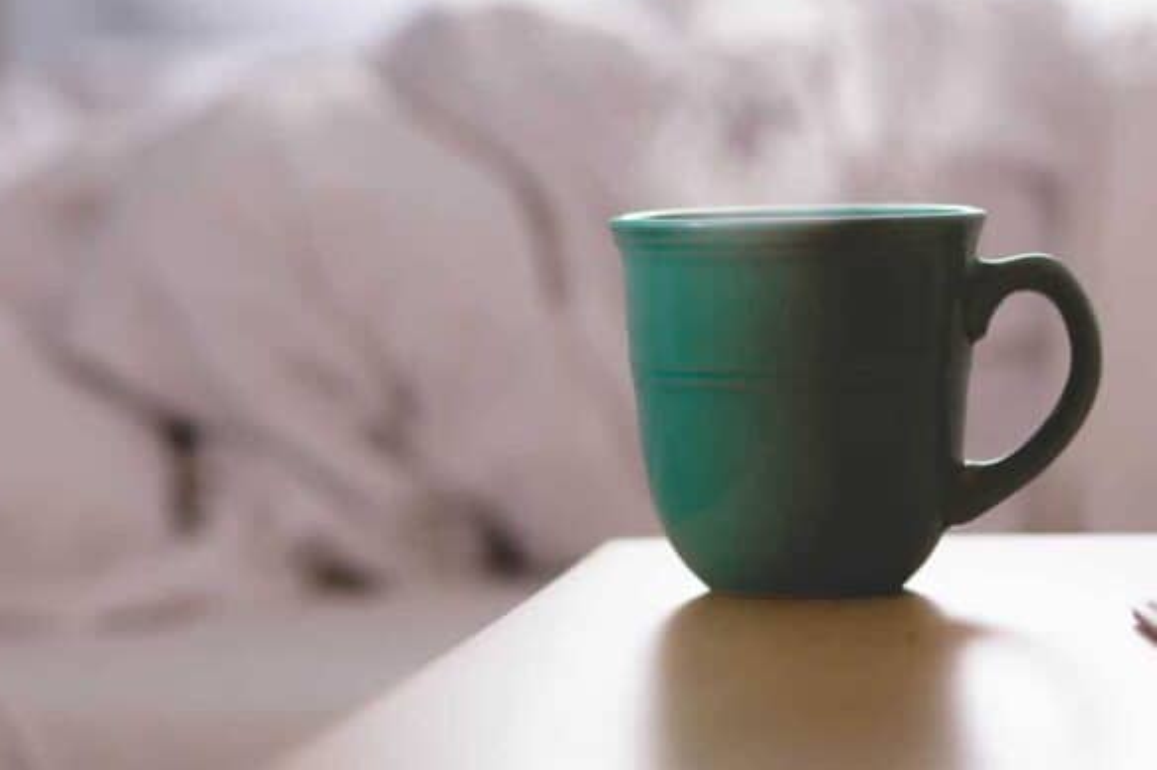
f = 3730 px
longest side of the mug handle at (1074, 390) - 63 mm.
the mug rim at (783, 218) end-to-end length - 94 mm.
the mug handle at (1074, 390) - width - 36 mm.
